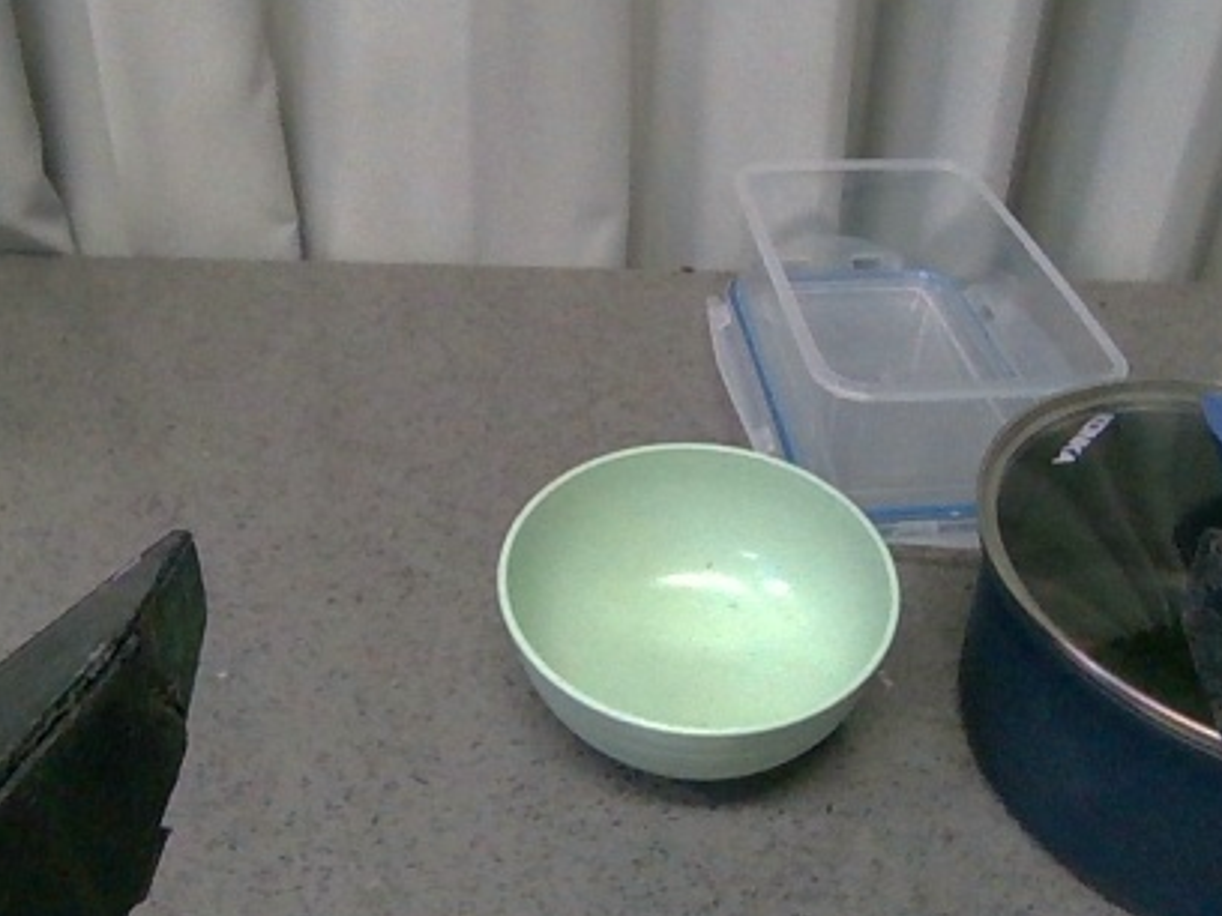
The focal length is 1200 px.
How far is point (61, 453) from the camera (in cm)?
55.7
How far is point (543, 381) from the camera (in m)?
0.601
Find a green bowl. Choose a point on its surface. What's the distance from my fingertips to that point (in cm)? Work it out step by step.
Where the fingertips would meet: at (667, 561), depth: about 10.0 cm
Green bowl: at (696, 591), depth: about 45.6 cm
Ahead = object depth - fingertip depth = 45.6 - 10.0 = 35.6 cm
Right of the fingertips: about 3.9 cm
Down from the fingertips: about 9.1 cm
Straight-line distance = sqrt(ahead^2 + right^2 + down^2) = sqrt(35.6^2 + 3.9^2 + 9.1^2) = 37.0 cm
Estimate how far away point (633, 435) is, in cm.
56.3
